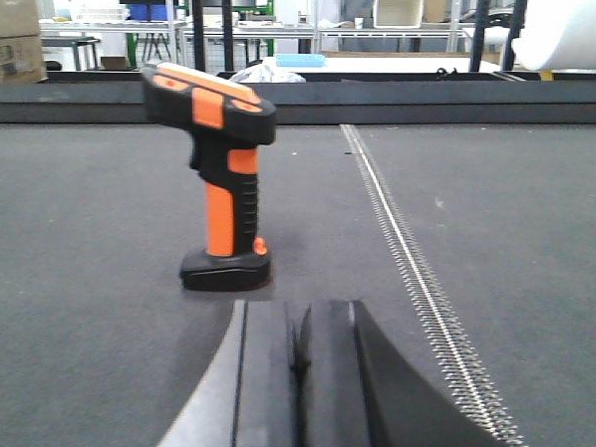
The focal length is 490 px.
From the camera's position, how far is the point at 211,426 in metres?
0.080

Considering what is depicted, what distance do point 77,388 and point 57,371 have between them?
0.081ft

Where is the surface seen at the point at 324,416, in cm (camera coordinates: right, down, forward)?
(0.4, 3.2, 8.2)

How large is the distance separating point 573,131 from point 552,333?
0.683 m

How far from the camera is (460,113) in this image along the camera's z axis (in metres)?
0.975

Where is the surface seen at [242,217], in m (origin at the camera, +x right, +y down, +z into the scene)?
(-0.045, -0.005, 0.399)

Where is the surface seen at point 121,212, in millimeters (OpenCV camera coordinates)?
(-206, -13, 575)

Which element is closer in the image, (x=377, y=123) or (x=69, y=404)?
(x=69, y=404)

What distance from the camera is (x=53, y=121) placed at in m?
0.973

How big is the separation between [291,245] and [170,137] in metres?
0.468

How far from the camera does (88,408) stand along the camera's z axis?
304mm

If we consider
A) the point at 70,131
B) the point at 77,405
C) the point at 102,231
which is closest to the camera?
the point at 77,405

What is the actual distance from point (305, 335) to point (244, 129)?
0.263 m

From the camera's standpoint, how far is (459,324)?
0.386 metres

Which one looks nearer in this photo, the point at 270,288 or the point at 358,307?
the point at 358,307

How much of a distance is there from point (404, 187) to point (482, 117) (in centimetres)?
42.5

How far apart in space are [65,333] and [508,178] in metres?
0.582

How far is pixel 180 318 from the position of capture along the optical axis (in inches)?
15.29

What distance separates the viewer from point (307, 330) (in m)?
0.103

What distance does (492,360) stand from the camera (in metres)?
0.348

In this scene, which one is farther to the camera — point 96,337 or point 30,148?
point 30,148

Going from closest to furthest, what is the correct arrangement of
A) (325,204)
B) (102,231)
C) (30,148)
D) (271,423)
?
(271,423) → (102,231) → (325,204) → (30,148)

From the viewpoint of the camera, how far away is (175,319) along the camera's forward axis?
387mm
